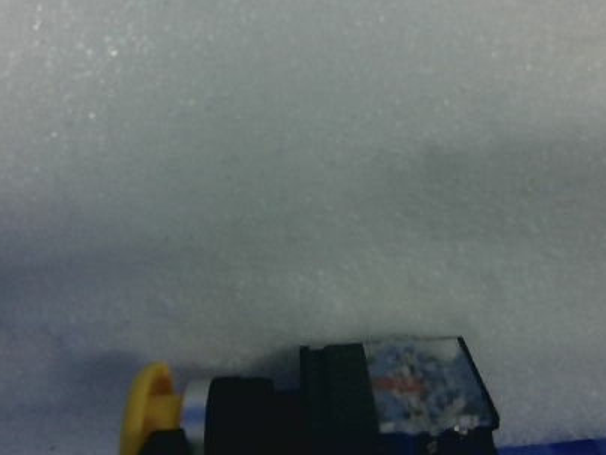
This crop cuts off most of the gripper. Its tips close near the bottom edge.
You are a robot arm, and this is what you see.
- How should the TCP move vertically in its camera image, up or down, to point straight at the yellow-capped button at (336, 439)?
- Up
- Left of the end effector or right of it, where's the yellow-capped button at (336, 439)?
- Left
